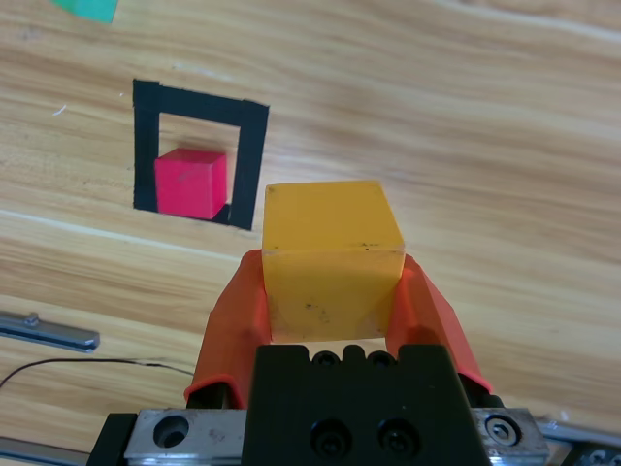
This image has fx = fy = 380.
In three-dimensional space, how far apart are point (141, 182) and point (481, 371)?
About 13.9 inches.
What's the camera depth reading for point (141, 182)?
About 12.2 inches.
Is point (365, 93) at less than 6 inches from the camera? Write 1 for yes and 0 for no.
0
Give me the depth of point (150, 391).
About 16.0 inches.
